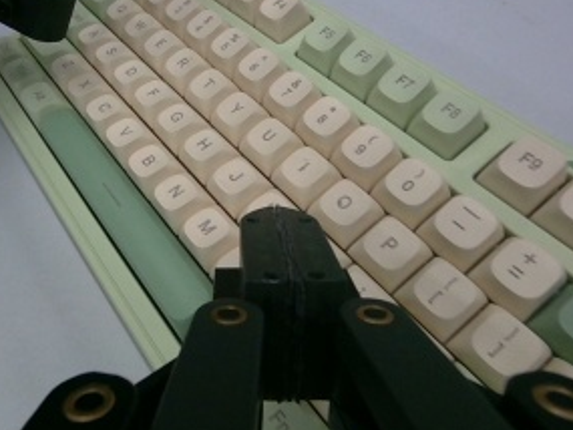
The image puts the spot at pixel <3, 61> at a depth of 19.8cm.
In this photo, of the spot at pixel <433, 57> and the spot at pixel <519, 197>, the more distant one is the spot at pixel <433, 57>.
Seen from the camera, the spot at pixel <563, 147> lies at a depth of 14.9cm.
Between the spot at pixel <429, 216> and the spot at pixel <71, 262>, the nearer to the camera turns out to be the spot at pixel <429, 216>.
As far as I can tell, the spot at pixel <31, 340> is 15.4cm from the camera.
